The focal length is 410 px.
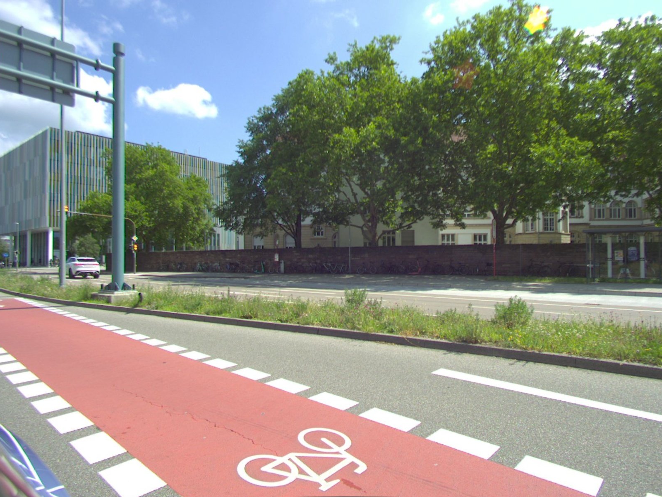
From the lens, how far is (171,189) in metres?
49.4

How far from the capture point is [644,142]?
20.4m

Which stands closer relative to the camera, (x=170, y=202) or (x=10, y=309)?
(x=10, y=309)

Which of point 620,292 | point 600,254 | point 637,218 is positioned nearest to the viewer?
point 620,292

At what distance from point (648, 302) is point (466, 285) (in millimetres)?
7993

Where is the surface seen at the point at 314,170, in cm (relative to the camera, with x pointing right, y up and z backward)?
(-117, 554, -3047)

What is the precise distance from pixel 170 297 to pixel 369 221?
86.5 ft

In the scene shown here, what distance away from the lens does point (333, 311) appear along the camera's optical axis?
8243mm

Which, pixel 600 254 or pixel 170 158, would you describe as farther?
pixel 170 158

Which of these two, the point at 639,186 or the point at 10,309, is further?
the point at 639,186

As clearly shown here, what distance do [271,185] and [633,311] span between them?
75.8 ft

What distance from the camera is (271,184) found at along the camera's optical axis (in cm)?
2953

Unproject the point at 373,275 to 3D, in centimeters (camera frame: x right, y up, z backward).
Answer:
(342, -205, -3264)

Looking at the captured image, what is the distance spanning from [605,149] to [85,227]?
52925 mm

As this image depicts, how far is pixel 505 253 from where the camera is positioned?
93.9ft

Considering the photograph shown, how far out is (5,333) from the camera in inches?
325

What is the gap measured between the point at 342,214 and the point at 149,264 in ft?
85.7

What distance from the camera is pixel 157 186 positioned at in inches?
1945

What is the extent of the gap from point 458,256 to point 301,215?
14643mm

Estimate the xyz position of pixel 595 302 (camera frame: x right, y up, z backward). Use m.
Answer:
(9.40, -1.86, -14.26)

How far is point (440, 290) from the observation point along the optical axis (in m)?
20.5

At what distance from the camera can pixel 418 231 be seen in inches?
1691

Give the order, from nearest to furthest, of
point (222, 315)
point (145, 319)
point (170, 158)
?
point (222, 315), point (145, 319), point (170, 158)
